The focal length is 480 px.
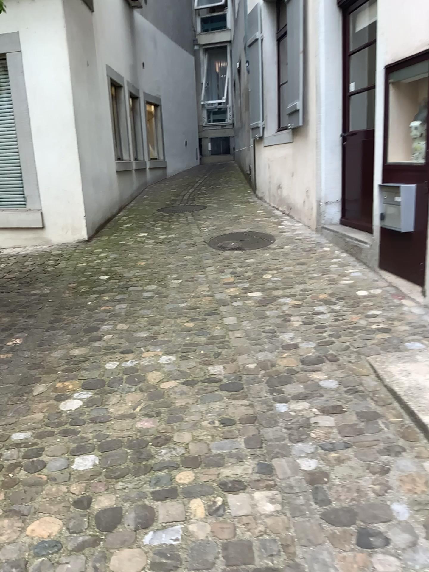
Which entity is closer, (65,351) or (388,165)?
(65,351)

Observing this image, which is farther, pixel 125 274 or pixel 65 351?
pixel 125 274

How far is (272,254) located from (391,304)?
4.77ft

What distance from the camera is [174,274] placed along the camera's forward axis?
4.16 metres

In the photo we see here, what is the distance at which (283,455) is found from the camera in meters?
1.98

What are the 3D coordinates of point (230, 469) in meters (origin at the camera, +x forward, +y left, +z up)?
(1.93, -0.07, -0.77)

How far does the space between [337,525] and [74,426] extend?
1.23m

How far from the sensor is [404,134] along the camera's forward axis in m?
3.44

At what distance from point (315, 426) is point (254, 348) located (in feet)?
2.53

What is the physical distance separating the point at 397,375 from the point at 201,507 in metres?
1.21

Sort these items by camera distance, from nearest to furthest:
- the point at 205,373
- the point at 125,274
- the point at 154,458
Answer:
the point at 154,458
the point at 205,373
the point at 125,274

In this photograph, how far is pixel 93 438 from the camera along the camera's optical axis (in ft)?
7.00

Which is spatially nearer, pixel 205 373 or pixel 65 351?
pixel 205 373

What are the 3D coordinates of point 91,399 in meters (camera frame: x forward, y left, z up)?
(2.41, 0.62, -0.61)

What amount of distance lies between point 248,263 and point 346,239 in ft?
3.50

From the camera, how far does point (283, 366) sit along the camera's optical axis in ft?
8.62

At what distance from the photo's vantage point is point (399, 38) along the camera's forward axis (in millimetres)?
3146

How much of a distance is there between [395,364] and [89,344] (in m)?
1.81

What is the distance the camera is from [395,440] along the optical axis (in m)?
2.03

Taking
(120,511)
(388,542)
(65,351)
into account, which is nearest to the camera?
(388,542)

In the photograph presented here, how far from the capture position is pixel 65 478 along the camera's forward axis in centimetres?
191

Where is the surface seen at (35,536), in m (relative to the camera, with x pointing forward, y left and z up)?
(1.66, 0.62, -0.89)

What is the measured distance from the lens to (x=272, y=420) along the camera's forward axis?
2201mm
